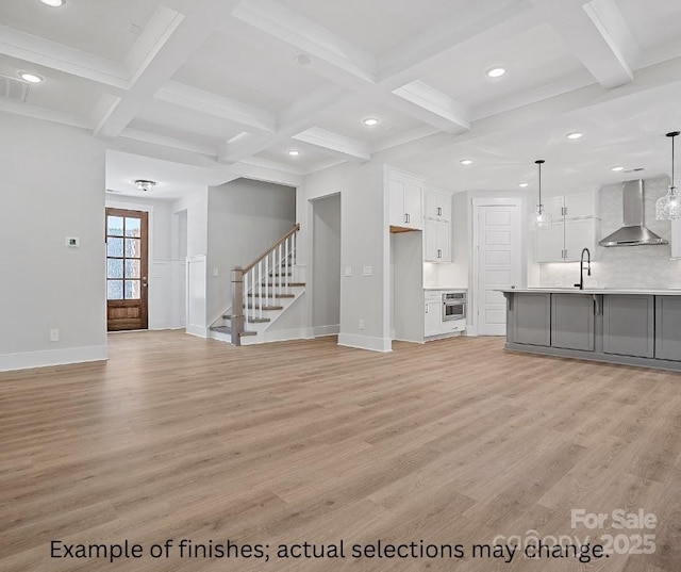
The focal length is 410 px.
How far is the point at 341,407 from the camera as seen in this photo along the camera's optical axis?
10.3 feet

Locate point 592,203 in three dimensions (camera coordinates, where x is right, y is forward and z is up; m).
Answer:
(4.42, 7.12, 1.44)

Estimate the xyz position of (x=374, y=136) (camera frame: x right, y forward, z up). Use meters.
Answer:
(0.46, 5.57, 2.04)

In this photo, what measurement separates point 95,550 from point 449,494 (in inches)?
56.4

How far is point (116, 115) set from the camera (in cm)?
435

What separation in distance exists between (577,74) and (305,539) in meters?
4.46

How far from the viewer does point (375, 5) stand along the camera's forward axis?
2955mm

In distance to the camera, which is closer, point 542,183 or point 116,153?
point 116,153

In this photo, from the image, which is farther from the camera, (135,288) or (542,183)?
(135,288)

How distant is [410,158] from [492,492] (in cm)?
458

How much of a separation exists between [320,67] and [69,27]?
198 centimetres

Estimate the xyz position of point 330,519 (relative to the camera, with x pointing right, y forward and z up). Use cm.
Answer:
(-4, 165, -95)

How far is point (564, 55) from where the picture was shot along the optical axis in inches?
140

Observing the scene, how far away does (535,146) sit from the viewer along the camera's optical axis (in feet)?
16.7

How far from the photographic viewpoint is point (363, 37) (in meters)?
3.34

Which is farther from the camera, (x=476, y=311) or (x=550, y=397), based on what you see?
(x=476, y=311)

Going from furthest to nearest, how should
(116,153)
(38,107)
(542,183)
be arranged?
1. (542,183)
2. (116,153)
3. (38,107)

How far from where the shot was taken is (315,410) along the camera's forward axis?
10.1ft

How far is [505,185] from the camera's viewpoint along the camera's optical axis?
7.27 meters

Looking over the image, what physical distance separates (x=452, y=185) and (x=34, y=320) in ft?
21.2

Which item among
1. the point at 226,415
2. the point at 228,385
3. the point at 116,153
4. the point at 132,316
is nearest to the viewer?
the point at 226,415

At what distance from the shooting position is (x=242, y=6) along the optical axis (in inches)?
110

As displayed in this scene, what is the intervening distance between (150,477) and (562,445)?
7.51 feet
